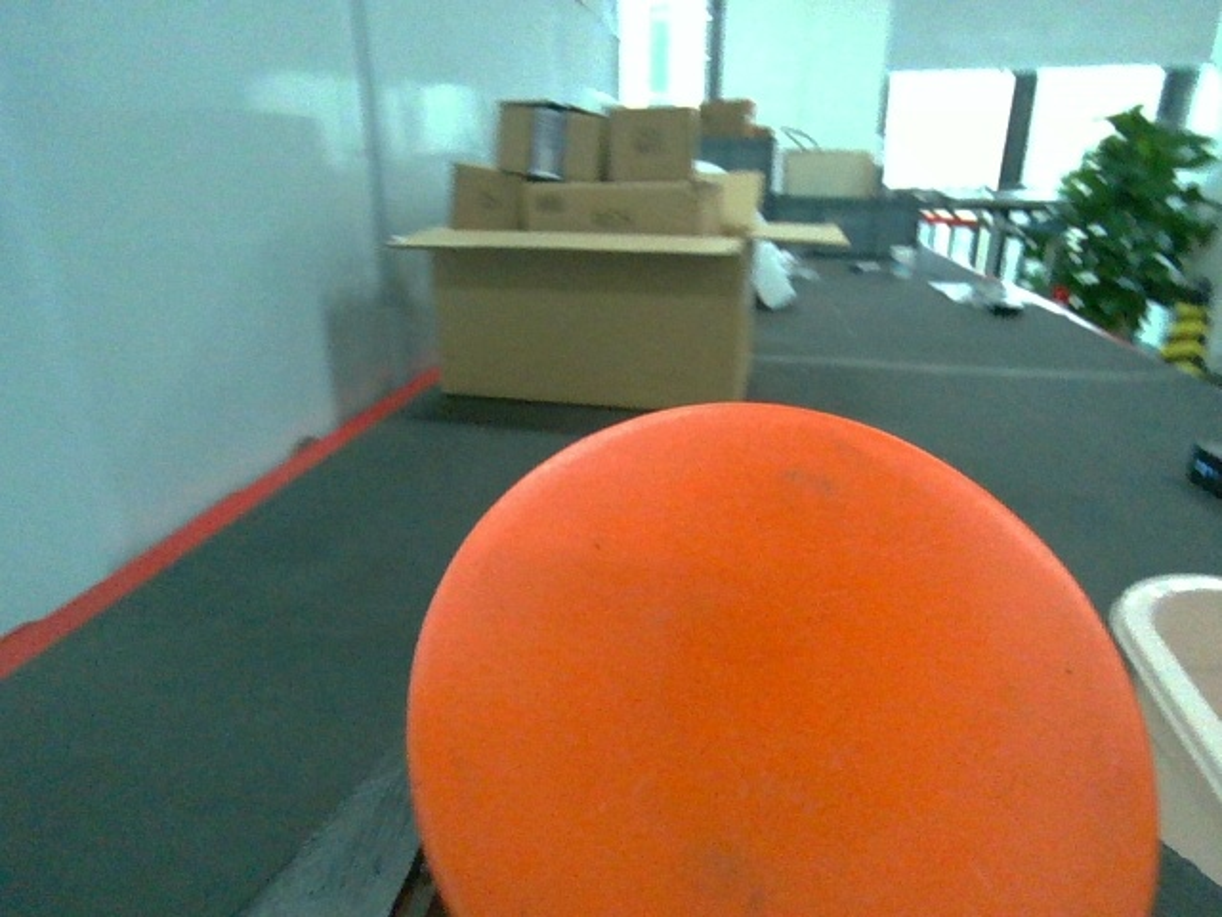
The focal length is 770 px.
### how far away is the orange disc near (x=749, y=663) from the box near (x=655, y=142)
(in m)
1.102 m

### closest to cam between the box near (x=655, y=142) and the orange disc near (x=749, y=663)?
the orange disc

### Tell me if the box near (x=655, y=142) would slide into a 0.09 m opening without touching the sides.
no

